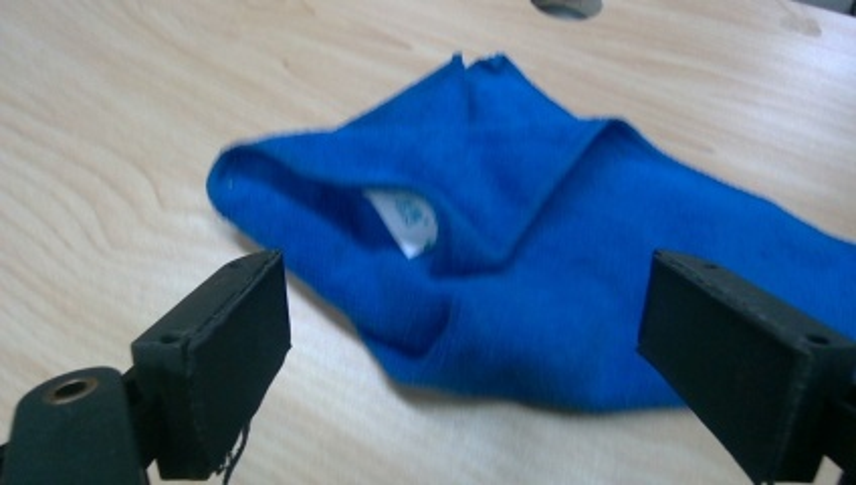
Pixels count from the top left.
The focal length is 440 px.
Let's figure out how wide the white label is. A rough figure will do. ~2 centimeters
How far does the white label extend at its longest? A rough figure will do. ~3 centimeters
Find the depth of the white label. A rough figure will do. ~17 centimeters
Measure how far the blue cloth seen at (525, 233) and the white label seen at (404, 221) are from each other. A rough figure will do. ~5 centimeters
